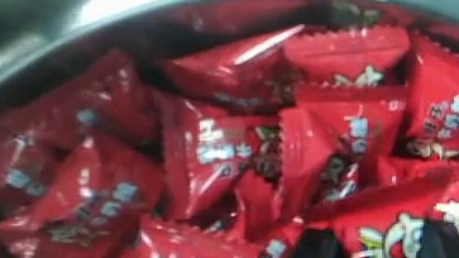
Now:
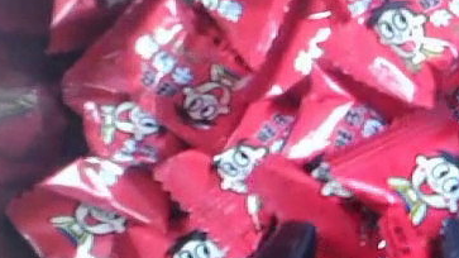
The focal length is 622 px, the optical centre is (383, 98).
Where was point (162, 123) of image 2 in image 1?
out of view
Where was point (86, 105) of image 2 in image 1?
out of view
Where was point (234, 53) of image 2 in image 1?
out of view
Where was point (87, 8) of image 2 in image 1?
out of view
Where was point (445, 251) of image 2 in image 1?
on the gripper
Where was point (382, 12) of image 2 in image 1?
out of view
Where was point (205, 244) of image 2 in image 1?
out of view
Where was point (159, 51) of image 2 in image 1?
out of view
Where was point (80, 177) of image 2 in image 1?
out of view
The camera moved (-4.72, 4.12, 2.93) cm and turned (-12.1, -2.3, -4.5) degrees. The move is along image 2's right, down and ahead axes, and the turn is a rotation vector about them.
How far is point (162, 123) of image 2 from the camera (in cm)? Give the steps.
Match in image 1: out of view, so can't triangulate
Depth by eye ≈ 14.1 cm
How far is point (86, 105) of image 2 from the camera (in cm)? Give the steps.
Match in image 1: out of view, so can't triangulate
Depth by eye ≈ 14.3 cm
